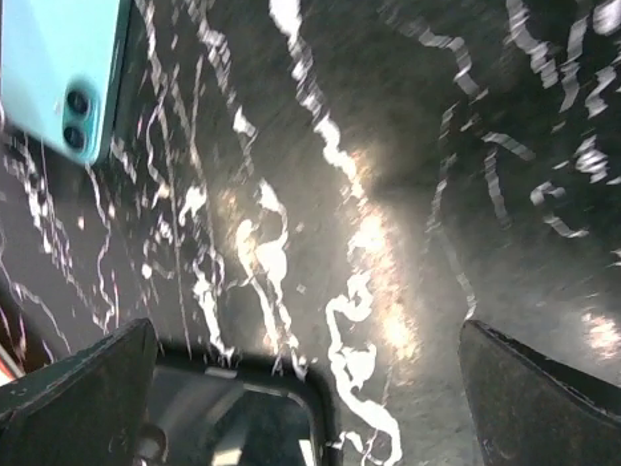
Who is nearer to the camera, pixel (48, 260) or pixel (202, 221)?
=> Closer: pixel (202, 221)
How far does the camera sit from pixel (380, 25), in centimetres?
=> Maybe 18.9 centimeters.
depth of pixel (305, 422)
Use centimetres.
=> Roughly 24.4 centimeters from the viewpoint.
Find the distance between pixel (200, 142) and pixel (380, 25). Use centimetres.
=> Around 9.5 centimeters.
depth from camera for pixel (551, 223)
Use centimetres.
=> Maybe 18.3 centimeters.
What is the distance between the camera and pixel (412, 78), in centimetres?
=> About 19.0 centimeters.
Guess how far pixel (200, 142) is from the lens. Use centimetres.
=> 23.8 centimeters or so.
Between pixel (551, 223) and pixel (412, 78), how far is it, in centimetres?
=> About 7.1 centimeters, straight-line.
